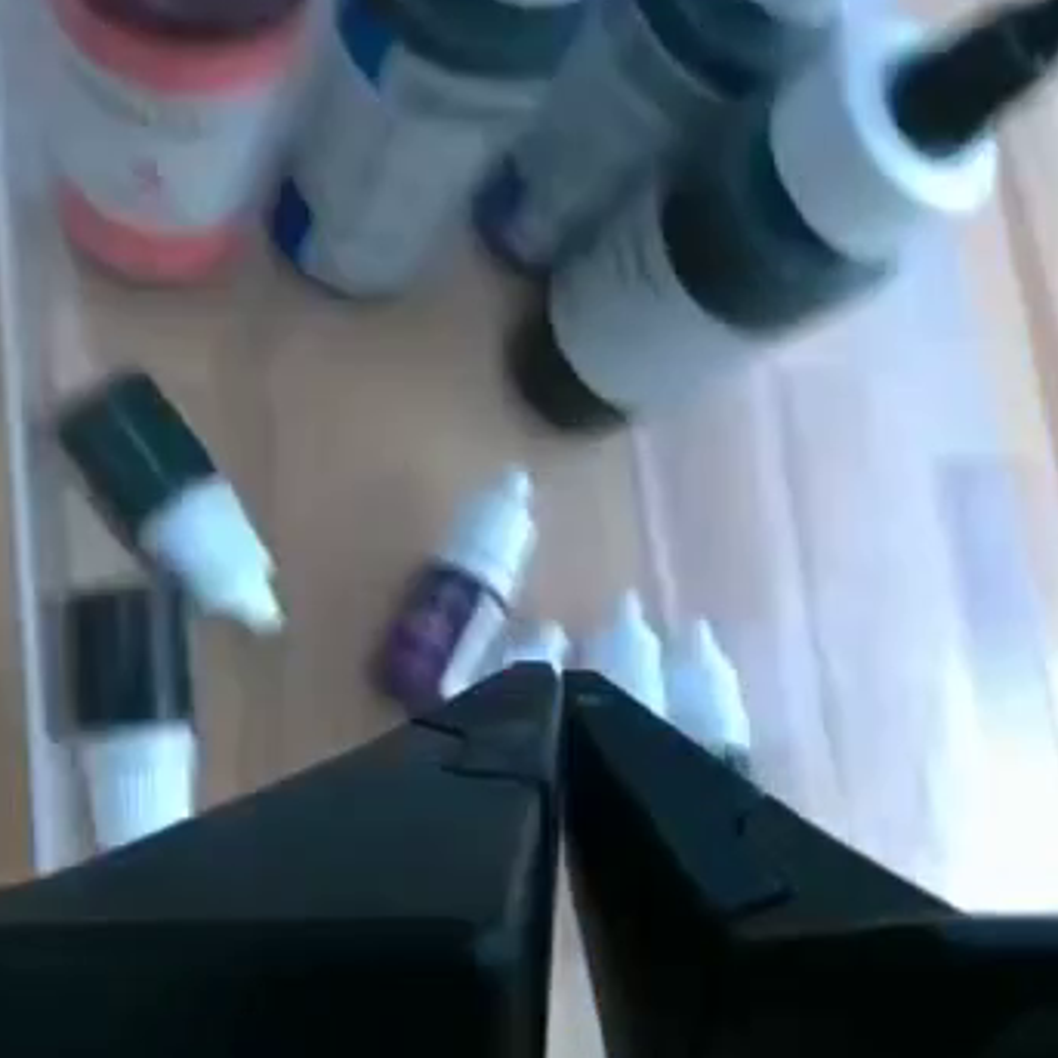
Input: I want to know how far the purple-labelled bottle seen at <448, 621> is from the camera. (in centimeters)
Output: About 18 cm
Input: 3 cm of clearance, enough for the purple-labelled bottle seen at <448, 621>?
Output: Yes
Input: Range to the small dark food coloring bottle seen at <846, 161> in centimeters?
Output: About 13 cm
